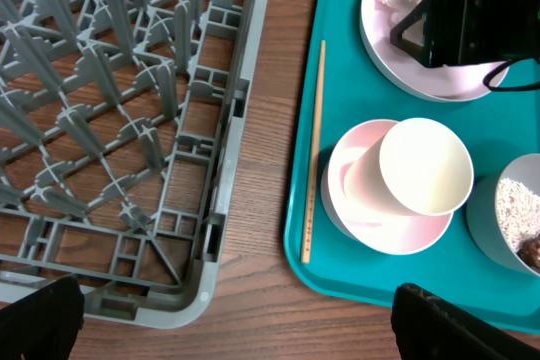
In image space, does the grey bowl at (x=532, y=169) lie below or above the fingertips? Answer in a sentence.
In the picture, the grey bowl at (x=532, y=169) is above the fingertips.

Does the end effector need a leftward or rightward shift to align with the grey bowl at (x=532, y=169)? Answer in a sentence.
Horizontally, the grey bowl at (x=532, y=169) is offset from the gripper to the right.

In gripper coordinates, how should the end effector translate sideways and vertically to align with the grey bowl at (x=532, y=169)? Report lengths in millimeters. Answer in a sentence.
The alignment correction needed for the grey bowl at (x=532, y=169) in the tool frame is 299 mm right and 61 mm down.

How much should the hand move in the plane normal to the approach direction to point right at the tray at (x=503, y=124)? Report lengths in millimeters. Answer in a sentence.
The in-plane displacement from the gripper axis to the tray at (x=503, y=124) amounts to 308 mm right and 33 mm down.

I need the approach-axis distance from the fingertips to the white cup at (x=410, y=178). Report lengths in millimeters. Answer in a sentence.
The fingertips would draw level with the white cup at (x=410, y=178) after a forward move of 144 mm.

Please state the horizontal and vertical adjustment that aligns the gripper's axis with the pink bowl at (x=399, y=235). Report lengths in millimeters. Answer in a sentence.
Aligning the claw with the pink bowl at (x=399, y=235) in the gripper's frame takes 142 mm right and 97 mm down.

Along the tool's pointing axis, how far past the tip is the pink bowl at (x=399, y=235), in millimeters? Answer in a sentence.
Projected onto the approach axis, the distance from the fingertips to the pink bowl at (x=399, y=235) comes to 165 mm.

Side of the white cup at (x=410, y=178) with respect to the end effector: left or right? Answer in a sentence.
To line up with the white cup at (x=410, y=178), the gripper must shift right.

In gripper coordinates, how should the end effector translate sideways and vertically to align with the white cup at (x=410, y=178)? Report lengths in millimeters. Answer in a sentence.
To line the gripper up with the white cup at (x=410, y=178) in its own frame, it should move 127 mm right and 31 mm down.

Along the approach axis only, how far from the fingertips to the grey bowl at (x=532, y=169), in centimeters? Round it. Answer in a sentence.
The approach depth from the fingertips to the grey bowl at (x=532, y=169) is about 23 cm.

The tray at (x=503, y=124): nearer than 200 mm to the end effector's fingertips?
No.

